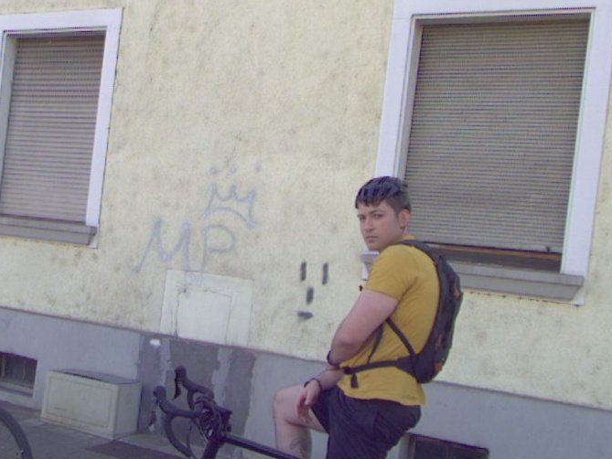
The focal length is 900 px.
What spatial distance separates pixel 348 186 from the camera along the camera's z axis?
23.5 feet

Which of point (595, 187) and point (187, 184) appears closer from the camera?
point (595, 187)

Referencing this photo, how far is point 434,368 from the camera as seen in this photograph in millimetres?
3573

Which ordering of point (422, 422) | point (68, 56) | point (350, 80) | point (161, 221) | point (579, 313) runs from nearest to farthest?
point (422, 422), point (579, 313), point (350, 80), point (161, 221), point (68, 56)

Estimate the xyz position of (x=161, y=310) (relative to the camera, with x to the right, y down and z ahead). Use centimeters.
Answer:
(-124, 67, 763)

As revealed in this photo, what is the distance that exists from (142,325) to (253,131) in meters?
1.87

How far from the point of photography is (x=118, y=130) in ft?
26.1

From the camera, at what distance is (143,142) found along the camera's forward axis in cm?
786

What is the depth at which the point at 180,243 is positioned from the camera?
762 cm

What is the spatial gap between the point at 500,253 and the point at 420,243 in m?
3.34

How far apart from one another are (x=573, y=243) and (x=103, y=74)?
417cm

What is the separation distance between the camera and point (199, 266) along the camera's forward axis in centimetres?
756

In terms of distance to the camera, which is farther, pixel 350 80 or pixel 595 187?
pixel 350 80

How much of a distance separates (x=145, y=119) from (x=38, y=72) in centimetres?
148

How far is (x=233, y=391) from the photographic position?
23.8 ft

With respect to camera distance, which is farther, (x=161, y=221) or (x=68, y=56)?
(x=68, y=56)

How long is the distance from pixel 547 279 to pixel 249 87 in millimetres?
2753

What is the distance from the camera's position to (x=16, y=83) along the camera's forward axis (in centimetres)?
866

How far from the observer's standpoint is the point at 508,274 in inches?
256

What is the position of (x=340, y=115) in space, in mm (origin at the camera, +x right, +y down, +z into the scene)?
(244, -849, 7201)

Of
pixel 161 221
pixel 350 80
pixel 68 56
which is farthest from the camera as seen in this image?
pixel 68 56

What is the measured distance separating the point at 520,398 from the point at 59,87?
16.2ft

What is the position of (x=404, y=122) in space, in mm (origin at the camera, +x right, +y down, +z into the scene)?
(706, -764, 7018)
